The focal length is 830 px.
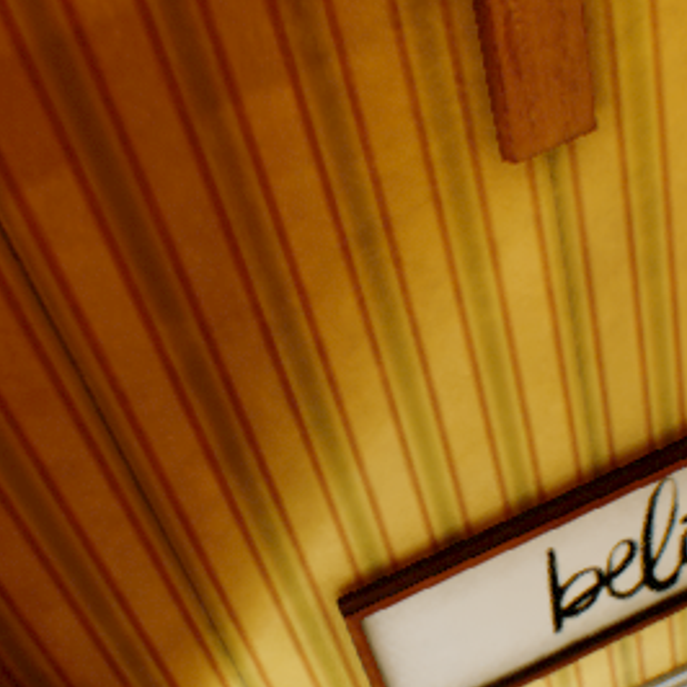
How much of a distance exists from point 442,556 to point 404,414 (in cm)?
33

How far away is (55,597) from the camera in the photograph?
1354 millimetres

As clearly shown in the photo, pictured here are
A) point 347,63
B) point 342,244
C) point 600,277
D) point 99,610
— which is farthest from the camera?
point 600,277

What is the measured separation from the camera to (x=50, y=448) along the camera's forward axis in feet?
4.13

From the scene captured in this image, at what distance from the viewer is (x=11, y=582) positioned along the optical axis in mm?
1316

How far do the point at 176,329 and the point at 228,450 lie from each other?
0.23m

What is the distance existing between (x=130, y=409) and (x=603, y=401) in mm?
884

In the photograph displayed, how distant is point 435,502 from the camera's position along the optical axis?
1.55 metres

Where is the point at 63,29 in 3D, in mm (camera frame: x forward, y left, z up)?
(1075, 355, 385)

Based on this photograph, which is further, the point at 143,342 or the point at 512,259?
the point at 512,259

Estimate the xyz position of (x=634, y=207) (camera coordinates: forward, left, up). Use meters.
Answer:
(1.46, -0.48, 0.22)

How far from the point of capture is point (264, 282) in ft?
4.21

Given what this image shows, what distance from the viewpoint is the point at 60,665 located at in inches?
55.3

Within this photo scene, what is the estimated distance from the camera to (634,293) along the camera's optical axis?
152 centimetres

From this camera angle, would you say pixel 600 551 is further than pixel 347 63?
Yes

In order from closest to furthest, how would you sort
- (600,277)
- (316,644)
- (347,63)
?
(347,63), (600,277), (316,644)

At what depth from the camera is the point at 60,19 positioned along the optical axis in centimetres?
107

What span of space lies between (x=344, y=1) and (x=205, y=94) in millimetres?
225

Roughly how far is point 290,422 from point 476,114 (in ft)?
1.83

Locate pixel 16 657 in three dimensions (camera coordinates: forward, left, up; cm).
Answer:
(137, 58, -56)

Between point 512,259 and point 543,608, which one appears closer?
point 512,259

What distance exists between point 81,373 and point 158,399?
0.41 ft

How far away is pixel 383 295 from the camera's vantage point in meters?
1.36
